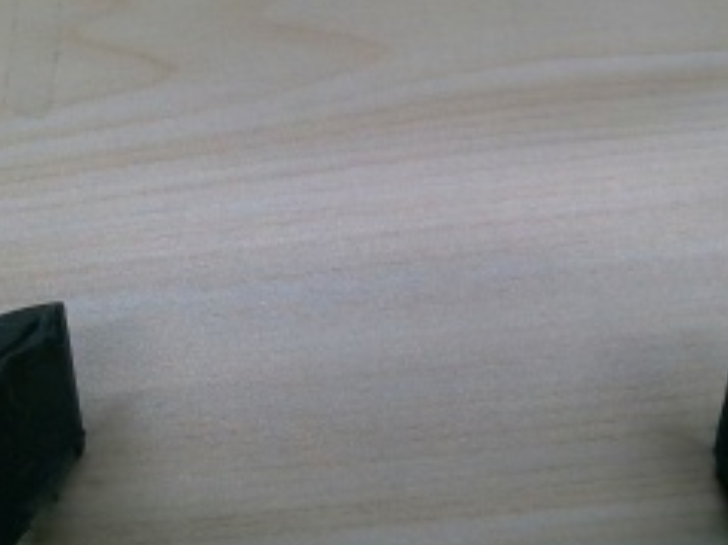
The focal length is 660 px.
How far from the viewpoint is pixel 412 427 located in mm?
98

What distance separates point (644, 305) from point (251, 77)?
83 mm

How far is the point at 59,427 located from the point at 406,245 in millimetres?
61

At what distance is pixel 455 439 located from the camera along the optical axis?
98 mm

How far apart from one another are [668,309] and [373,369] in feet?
0.16

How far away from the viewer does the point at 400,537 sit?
9.1 cm

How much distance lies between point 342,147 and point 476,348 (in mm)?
45

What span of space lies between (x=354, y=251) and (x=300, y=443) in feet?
0.11

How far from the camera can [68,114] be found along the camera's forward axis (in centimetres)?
12.4

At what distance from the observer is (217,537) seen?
90 millimetres

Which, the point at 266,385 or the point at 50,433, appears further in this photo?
the point at 266,385

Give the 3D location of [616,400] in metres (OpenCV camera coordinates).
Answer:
(0.038, 0.020, 0.101)

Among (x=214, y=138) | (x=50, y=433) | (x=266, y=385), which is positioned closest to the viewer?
(x=50, y=433)

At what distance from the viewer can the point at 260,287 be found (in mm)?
108

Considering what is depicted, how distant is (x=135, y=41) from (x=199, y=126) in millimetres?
27

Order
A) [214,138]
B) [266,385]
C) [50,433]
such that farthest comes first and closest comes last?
[214,138], [266,385], [50,433]

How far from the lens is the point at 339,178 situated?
0.390 ft

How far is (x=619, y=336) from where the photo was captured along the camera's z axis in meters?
0.11

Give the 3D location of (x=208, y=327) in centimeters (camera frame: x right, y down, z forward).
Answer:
(-2.5, 0.9, 10.5)

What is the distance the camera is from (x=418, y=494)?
0.09m

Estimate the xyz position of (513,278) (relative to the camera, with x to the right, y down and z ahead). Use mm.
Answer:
(25, 1, 111)

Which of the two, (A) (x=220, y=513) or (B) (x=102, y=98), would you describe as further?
(B) (x=102, y=98)

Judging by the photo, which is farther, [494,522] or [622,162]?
[622,162]
